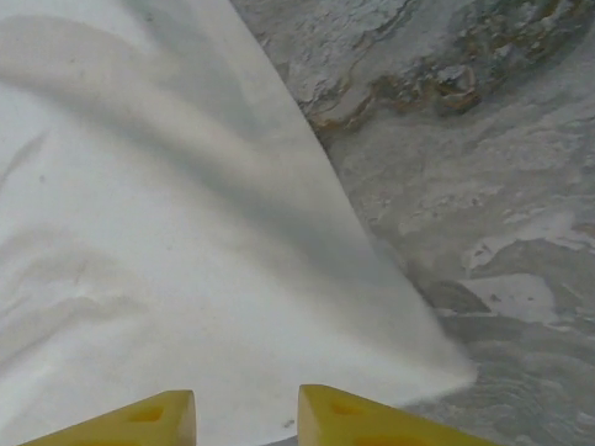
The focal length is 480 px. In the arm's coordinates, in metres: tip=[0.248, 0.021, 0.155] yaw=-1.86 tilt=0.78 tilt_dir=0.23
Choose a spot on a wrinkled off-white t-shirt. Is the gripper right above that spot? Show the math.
Wrinkled off-white t-shirt: at (99, 212)
Spot straight below the gripper: (385, 364)
Error right in the image ≈ -0.169 m
Error up in the image ≈ 0.092 m
Image right, in the arm's axes = (cos(yaw), sin(yaw)) = (cos(-1.86), sin(-1.86)) = (-0.285, -0.958)
Image up, in the arm's axes = (-sin(yaw), cos(yaw)) = (0.958, -0.285)
Move = error right × image right + error up × image up = -0.169 × (-0.285, -0.958) + 0.092 × (0.958, -0.285) = (0.136, 0.136) m
New position = tip + move = (0.248, 0.021) + (0.136, 0.136) = (0.384, 0.157) m
Distance to move = √(0.136² + 0.136²) = 0.192 m
Lined up (within 0.02 m)? 0.192 ≥ 0.02, so no
